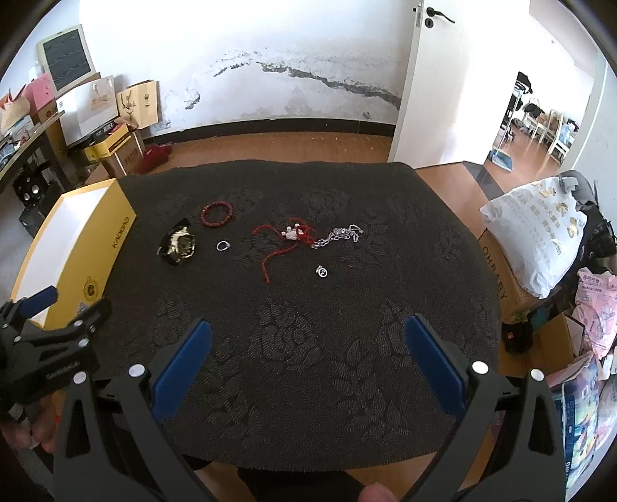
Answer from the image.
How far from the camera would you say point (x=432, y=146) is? Approx. 118.2 centimetres.
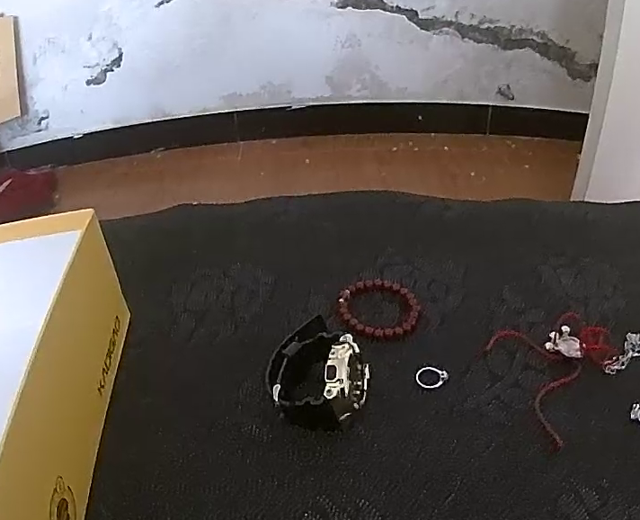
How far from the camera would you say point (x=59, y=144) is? Approx. 166.7 centimetres.
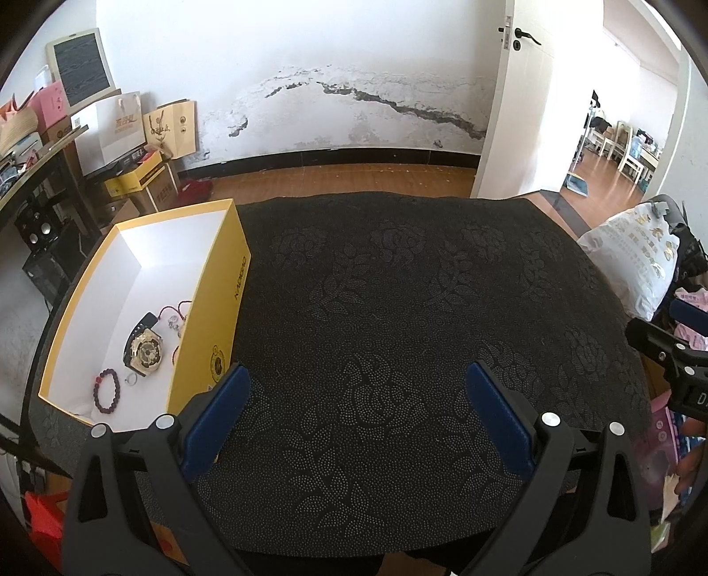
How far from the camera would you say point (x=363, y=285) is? Approx. 37.5 centimetres.
